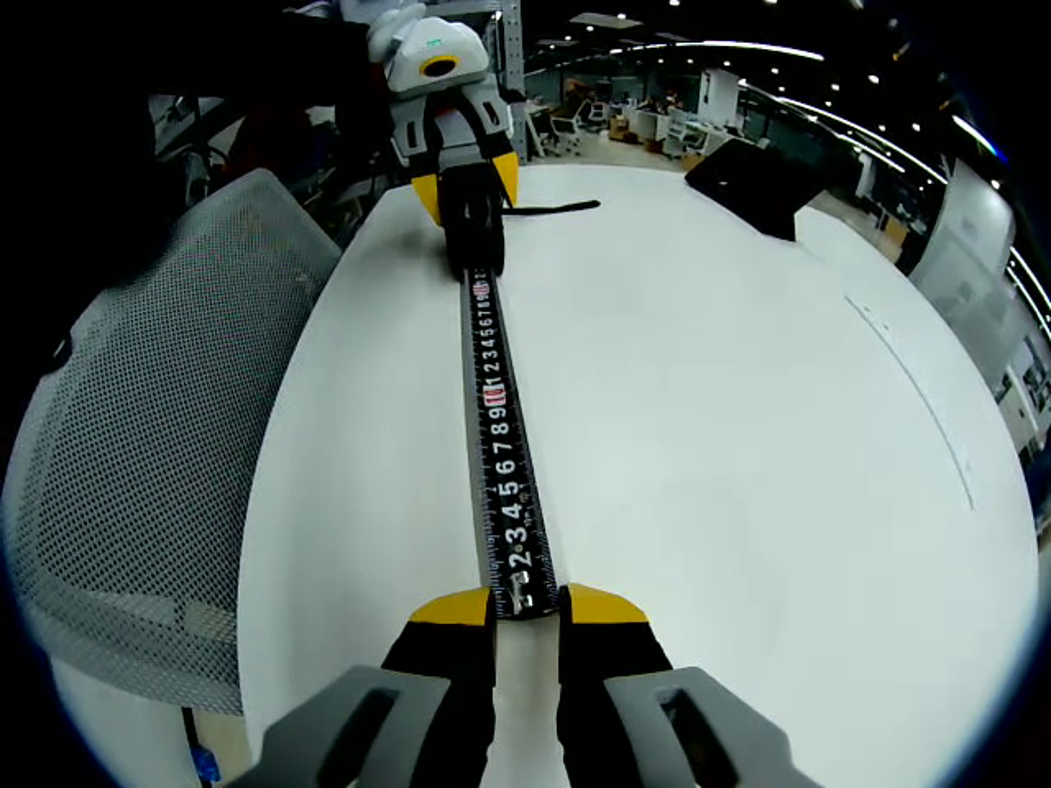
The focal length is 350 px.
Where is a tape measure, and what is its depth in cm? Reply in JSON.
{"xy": [523, 583], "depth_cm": 11.4}
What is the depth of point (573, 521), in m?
0.142
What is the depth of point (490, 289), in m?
0.227
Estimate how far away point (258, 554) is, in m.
0.127
